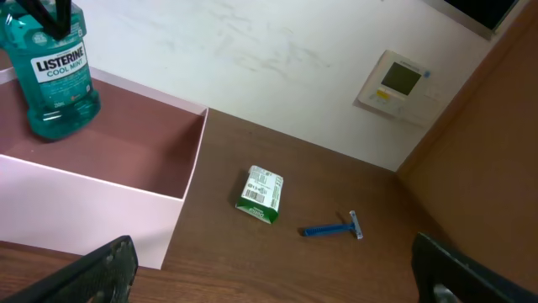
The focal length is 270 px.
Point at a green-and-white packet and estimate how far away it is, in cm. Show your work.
Pixel: (262, 195)
Edges: (244, 187), (280, 201)
Size in pixels = sqrt((280 - 244)**2 + (201 - 187)**2) = 39 px
Real size ~ 5.3 cm
Distance = focal length * real size / size in pixels = 270 * 5.3 / 39 = 36.7 cm
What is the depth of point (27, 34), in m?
0.238
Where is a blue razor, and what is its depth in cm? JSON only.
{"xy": [334, 227], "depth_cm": 41.4}
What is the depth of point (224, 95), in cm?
59.9
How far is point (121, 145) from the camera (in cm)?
37.8
